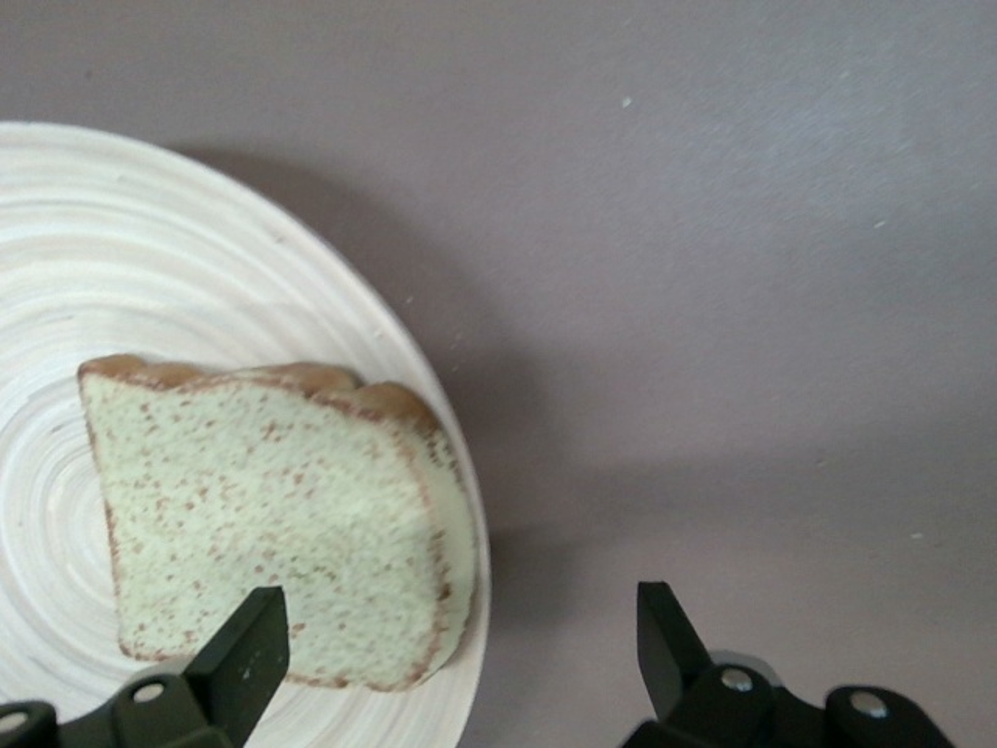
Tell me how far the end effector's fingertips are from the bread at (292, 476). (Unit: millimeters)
roughly 71mm
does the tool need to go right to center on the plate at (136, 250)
nope
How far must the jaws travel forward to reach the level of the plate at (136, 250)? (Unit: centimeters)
roughly 5.7cm
